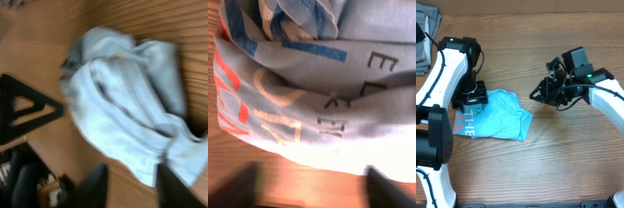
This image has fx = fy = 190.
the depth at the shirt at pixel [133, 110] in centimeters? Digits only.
19.8

